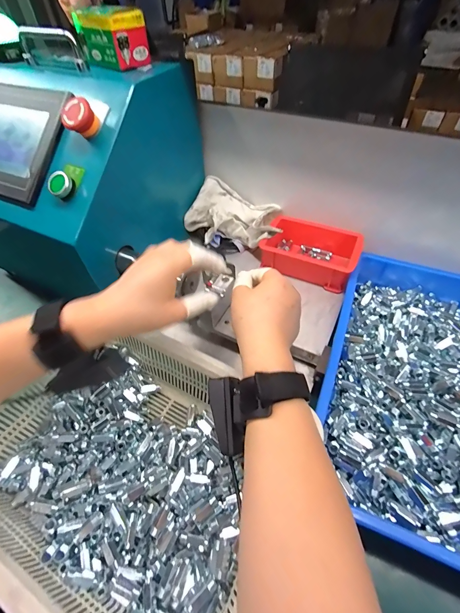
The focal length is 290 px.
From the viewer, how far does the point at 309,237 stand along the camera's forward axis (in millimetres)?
514

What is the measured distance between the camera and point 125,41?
0.36 meters

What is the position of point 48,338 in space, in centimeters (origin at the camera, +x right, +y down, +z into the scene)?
(-14.9, 2.6, 24.2)

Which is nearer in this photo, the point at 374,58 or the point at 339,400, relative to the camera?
the point at 339,400

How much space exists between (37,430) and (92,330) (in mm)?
194

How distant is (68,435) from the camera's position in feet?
1.13

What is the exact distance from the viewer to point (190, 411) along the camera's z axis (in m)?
0.37

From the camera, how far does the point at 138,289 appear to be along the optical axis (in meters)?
0.27

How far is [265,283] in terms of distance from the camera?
0.962ft

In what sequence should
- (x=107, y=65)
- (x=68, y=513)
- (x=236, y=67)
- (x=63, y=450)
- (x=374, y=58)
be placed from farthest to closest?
(x=236, y=67) → (x=374, y=58) → (x=107, y=65) → (x=63, y=450) → (x=68, y=513)

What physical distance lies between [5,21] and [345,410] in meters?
0.69

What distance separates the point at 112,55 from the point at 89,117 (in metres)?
0.11

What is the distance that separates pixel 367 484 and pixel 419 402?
0.368ft

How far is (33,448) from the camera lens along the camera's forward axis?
1.109 feet

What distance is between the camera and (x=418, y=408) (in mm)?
337

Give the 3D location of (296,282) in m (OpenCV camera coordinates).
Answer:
(0.107, -0.039, 0.476)

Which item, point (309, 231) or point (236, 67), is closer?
point (309, 231)

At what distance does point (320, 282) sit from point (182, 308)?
270 mm

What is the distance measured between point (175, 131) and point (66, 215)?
0.706 feet

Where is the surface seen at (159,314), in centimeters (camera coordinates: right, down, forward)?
(-6.7, 0.8, 27.9)

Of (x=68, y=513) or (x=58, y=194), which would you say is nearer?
(x=68, y=513)

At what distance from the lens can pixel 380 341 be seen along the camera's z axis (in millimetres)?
399

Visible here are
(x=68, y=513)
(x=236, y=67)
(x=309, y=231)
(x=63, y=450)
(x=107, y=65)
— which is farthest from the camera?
(x=236, y=67)
